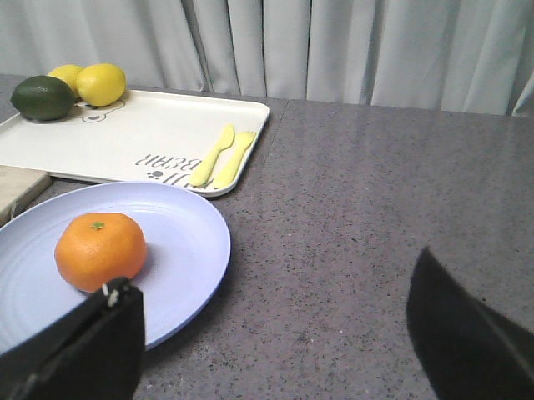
Input: In the direction the gripper is pointing, how far off is the orange?
Output: approximately 7.9 inches
Input: How much lateral travel brings the tool tip in line with the plate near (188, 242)?
Output: left by 3.2 inches
Input: The gripper needs to line up with the orange; what side-to-side move does that take?
Output: left by 5.4 inches
Input: Distance from the jaw tips to the plate along the approach axis?
Output: approximately 10.7 inches
